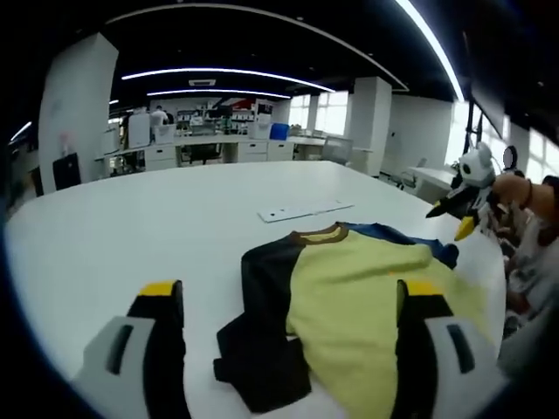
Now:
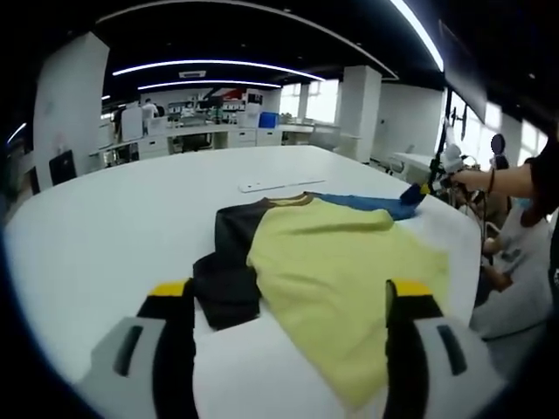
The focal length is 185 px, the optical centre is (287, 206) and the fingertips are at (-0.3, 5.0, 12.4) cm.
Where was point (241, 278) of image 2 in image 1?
[283, 350]
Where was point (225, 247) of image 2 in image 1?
[256, 306]
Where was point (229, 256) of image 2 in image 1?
[261, 320]
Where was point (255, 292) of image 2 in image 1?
[303, 368]
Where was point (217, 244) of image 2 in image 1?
[245, 301]
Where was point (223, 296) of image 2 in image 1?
[261, 376]
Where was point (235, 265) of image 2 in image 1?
[269, 333]
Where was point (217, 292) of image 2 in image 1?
[253, 371]
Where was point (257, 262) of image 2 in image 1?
[298, 325]
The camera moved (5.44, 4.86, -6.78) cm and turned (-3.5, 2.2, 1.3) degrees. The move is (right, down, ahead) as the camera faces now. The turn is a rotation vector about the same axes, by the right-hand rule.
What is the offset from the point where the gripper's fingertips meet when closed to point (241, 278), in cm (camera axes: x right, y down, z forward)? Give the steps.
Same point in image 1: (283, 350)
Lens distortion: too large to triangulate
Estimated depth: about 22.7 cm
Right of the camera: about -6.2 cm
Down from the camera: about 9.5 cm
Offset = (right, down, depth) - fingertips = (-6.2, 9.5, 22.7) - (-0.3, 5.0, 12.4) = (-5.9, 4.5, 10.3) cm
Between the fingers? no
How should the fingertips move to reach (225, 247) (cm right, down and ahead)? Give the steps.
Same point in image 1: (256, 306)
Lens distortion: too large to triangulate
Estimated depth: about 26.8 cm
Right of the camera: about -9.5 cm
Down from the camera: about 6.3 cm
Offset = (right, down, depth) - fingertips = (-9.5, 6.3, 26.8) - (-0.3, 5.0, 12.4) = (-9.2, 1.3, 14.4) cm
Between the fingers? no
